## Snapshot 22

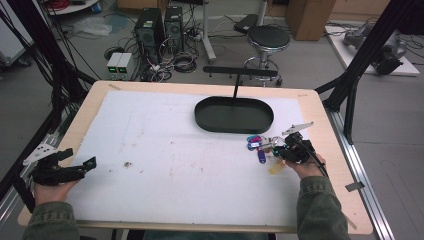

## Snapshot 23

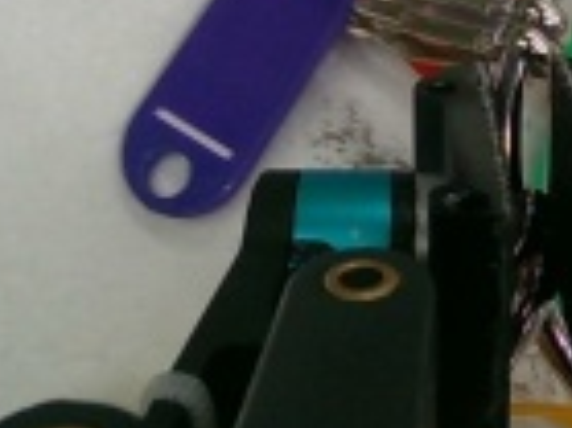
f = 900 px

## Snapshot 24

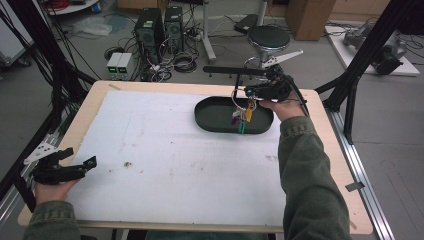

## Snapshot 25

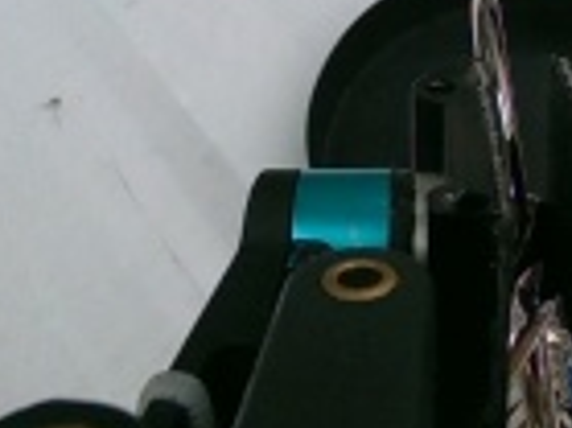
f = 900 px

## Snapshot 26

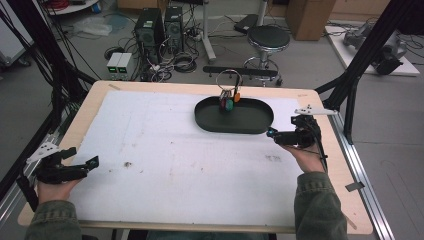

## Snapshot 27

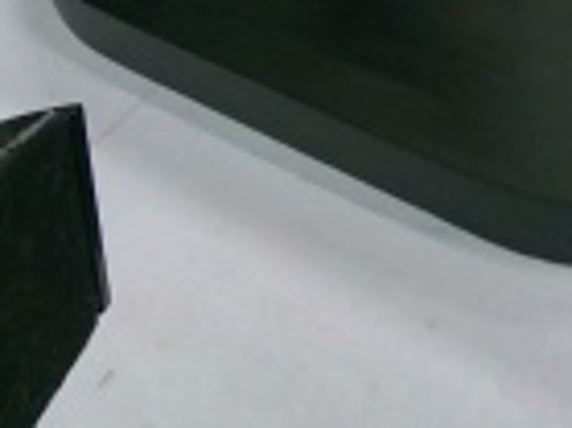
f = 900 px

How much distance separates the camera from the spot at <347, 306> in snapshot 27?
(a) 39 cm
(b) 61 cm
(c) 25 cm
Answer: c
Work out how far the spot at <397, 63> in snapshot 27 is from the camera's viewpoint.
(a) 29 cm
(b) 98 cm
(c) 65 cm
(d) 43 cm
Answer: a
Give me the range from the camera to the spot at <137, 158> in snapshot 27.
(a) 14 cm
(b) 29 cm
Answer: b
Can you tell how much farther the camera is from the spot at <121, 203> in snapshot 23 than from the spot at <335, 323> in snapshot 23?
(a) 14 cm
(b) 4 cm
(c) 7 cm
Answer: c
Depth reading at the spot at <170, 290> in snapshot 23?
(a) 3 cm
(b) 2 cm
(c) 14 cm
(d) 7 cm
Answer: c
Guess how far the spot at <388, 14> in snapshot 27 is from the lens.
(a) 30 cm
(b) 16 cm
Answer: a
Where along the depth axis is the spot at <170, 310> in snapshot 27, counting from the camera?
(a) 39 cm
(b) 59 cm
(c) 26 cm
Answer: c
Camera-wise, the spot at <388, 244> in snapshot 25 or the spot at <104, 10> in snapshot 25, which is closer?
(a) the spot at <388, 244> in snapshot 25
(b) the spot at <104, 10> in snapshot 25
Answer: a
